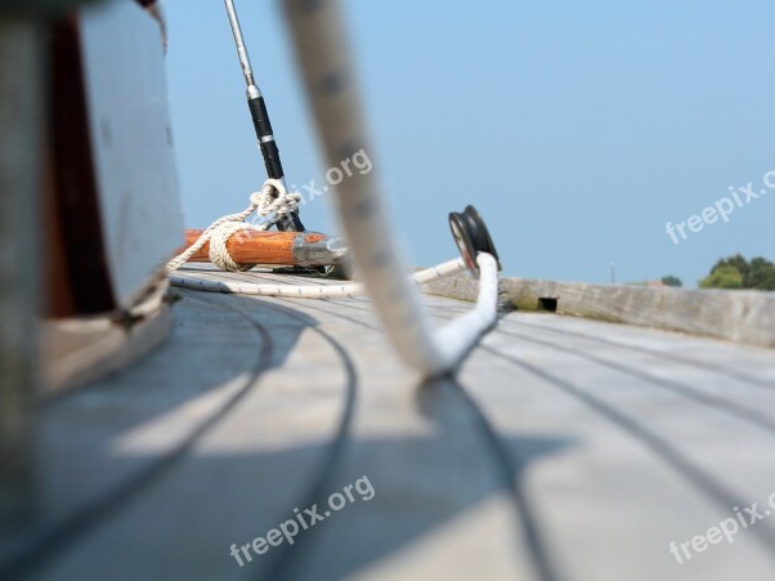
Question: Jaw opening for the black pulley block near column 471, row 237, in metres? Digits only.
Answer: 0.04

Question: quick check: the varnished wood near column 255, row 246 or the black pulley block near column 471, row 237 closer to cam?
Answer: black pulley block

